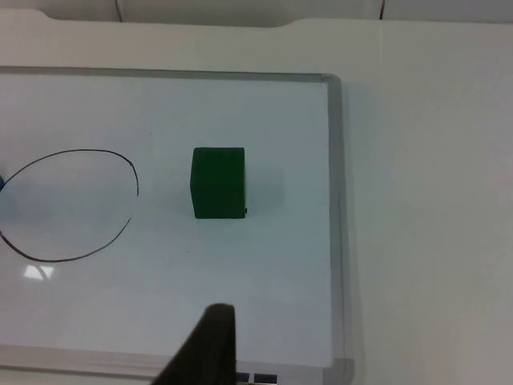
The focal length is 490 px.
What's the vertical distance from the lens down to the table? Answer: 14.7 inches
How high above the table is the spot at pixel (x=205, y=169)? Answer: 2.2 inches
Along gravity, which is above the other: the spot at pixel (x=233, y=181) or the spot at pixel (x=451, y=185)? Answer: The spot at pixel (x=233, y=181)
